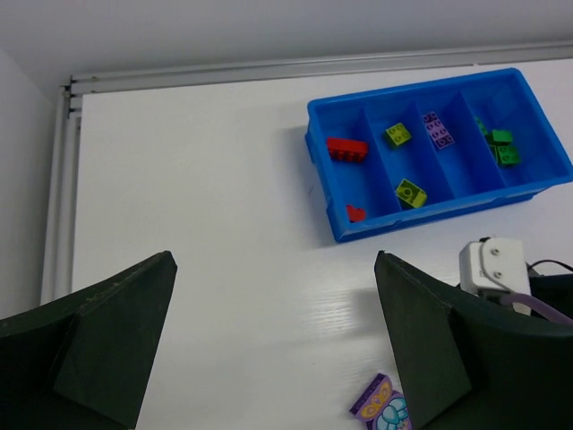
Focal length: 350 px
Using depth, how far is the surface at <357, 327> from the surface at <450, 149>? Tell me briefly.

It's about 32.9 centimetres.

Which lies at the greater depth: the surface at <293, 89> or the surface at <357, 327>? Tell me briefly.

The more distant is the surface at <293, 89>.

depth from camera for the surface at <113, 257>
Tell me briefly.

Maybe 49.3 centimetres.

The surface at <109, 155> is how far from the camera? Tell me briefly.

54.4 centimetres from the camera.

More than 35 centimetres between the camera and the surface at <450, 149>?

yes

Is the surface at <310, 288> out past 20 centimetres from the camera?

yes

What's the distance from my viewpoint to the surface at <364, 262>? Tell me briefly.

Around 51.1 centimetres.

